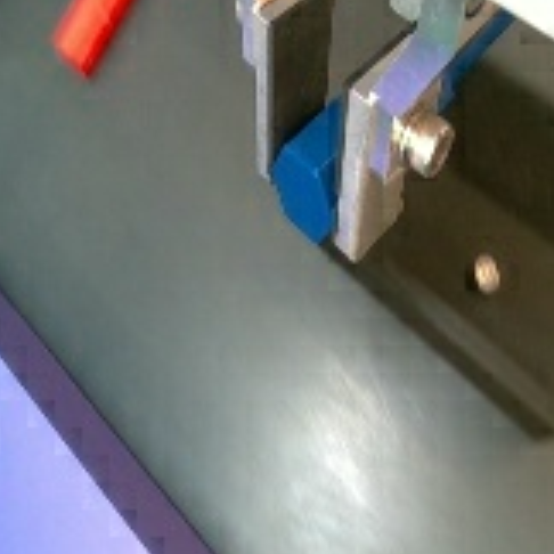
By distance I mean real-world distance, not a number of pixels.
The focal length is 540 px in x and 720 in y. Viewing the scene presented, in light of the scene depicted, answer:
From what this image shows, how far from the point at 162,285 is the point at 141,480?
3.05 inches

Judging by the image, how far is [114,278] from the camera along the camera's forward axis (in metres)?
0.298

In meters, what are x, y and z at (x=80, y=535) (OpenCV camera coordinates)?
(-0.079, 0.078, 0.214)

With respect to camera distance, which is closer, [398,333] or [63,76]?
[398,333]

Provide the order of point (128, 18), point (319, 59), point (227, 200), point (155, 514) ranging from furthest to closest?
point (128, 18), point (227, 200), point (155, 514), point (319, 59)

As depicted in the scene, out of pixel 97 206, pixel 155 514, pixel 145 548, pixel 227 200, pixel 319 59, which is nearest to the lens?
pixel 319 59

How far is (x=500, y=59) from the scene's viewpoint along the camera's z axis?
10.33 inches

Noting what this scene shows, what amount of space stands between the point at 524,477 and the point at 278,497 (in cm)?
10.9

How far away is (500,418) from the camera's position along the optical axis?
22.9 centimetres

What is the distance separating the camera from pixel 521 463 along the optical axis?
224 millimetres

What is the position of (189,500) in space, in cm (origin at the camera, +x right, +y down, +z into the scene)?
(-4.2, 8.2, 26.0)

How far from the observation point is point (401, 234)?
251 millimetres

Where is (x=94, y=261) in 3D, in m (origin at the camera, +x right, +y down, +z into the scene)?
(-0.103, -0.006, 0.304)

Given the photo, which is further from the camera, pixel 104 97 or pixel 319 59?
pixel 104 97

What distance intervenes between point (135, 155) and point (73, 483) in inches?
5.79

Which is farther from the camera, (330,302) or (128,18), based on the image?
(128,18)

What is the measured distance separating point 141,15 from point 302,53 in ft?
0.727

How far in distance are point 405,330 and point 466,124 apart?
75mm

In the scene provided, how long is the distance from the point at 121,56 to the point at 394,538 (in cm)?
25.6

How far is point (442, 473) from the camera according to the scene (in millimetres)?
232

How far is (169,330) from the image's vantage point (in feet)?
0.926

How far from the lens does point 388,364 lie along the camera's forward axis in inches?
9.75

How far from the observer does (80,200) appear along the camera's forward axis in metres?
0.315
